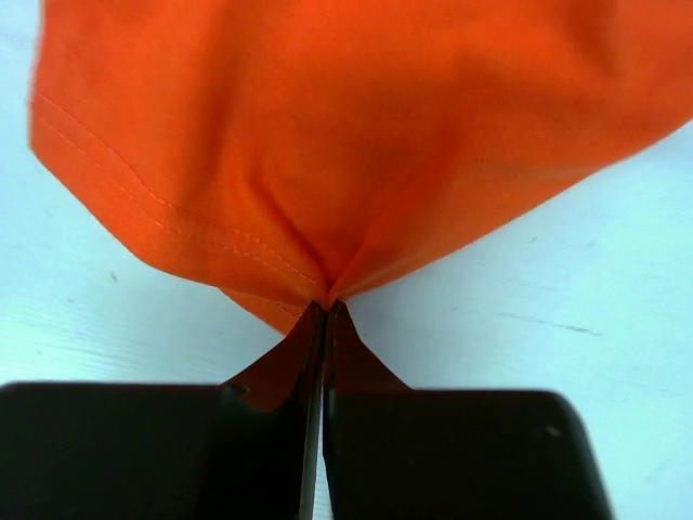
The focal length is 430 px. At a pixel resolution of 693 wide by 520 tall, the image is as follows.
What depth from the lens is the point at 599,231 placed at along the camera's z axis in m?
0.137

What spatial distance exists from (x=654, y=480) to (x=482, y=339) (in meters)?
0.115

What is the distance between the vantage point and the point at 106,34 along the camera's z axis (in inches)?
4.71

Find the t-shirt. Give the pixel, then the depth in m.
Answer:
(348,120), 0.126 m

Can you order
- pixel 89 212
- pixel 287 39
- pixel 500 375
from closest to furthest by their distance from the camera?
pixel 287 39, pixel 89 212, pixel 500 375

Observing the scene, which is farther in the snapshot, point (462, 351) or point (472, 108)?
point (462, 351)

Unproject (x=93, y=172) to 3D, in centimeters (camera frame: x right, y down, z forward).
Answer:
(-8.4, -3.1, 14.0)

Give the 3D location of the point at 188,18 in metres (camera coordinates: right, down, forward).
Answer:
(-0.043, -0.068, 0.116)

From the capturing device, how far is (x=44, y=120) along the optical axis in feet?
0.438

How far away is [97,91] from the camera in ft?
0.419

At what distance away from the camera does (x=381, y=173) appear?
0.437 feet

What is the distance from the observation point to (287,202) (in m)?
0.138

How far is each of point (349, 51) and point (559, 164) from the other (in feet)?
0.227

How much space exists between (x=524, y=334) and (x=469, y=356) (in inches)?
0.87

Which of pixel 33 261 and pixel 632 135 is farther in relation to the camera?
pixel 33 261

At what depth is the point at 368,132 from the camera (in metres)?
0.128

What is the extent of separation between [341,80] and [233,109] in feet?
0.112

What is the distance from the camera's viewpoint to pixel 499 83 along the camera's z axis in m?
0.118
